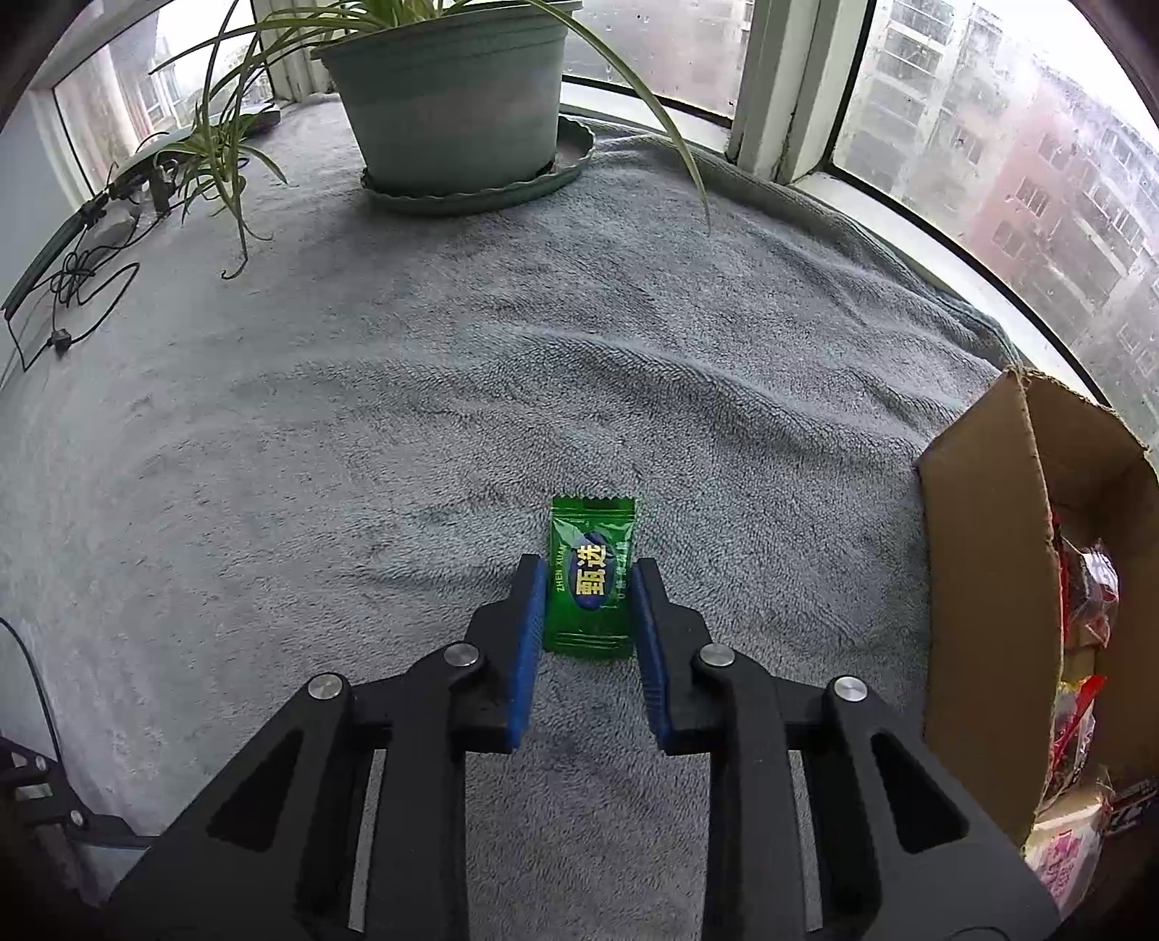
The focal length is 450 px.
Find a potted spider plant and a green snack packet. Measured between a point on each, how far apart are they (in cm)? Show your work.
Potted spider plant: pixel (448, 90), depth ≈ 14.7 cm
Green snack packet: pixel (589, 556), depth ≈ 12.3 cm
Gap in the image plane ≈ 20.9 cm
Depth gap = 14.7 − 12.3 = 2.4 cm
Distance = √(gap in the image plane² + depth gap²) = √(20.9² + 2.4²) = 21.0 cm
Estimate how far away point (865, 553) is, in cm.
12.7
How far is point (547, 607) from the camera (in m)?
0.116
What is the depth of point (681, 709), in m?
0.069
